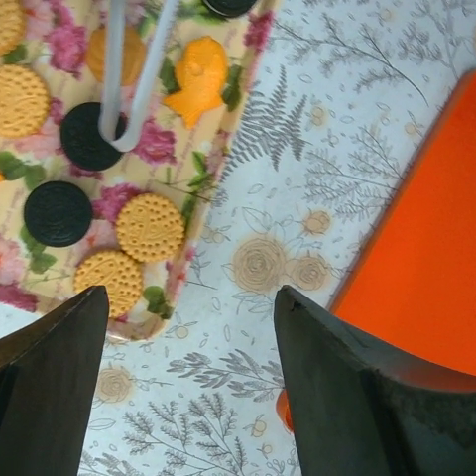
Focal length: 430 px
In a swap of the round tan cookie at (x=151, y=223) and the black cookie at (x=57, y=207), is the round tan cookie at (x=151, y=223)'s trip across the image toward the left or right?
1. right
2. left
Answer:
2
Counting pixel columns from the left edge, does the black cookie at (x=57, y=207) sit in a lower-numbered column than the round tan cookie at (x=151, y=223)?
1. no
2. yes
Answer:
2
